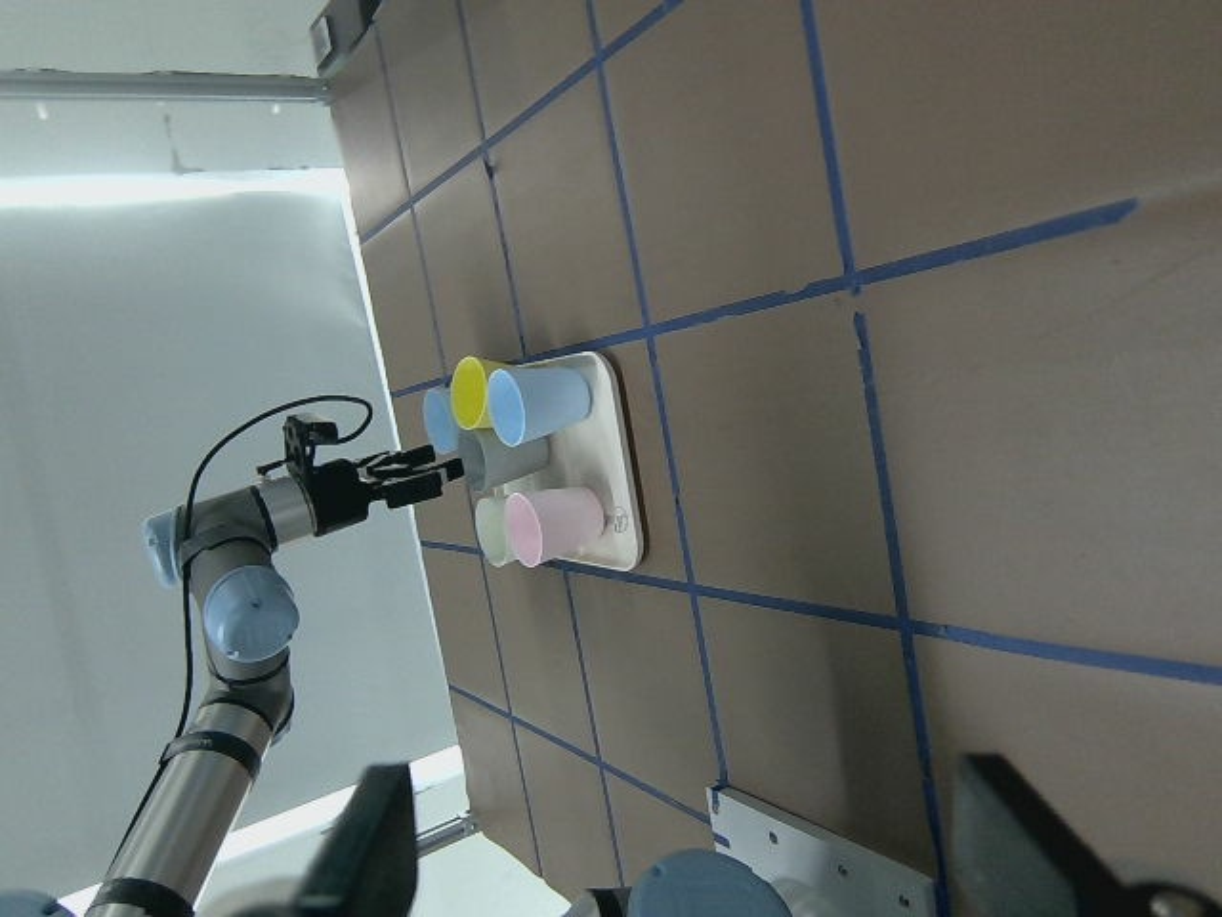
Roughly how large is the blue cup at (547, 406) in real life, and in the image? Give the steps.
Physical size ≈ 10.1 cm
Edges: (489, 406), (590, 406)
Size in pixels = 590 − 489 = 101 px
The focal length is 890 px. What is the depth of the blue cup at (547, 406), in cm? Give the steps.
Distance = focal length × physical size / size in pixels = 890 × 10.1 / 101 = 89.0 cm
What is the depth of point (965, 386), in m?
0.537
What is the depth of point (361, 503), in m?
0.933
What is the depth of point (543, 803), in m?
1.206
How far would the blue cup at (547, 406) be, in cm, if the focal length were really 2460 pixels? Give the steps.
Distance = focal length × physical size / size in pixels = 2460 × 10.1 / 101 = 246.0 cm
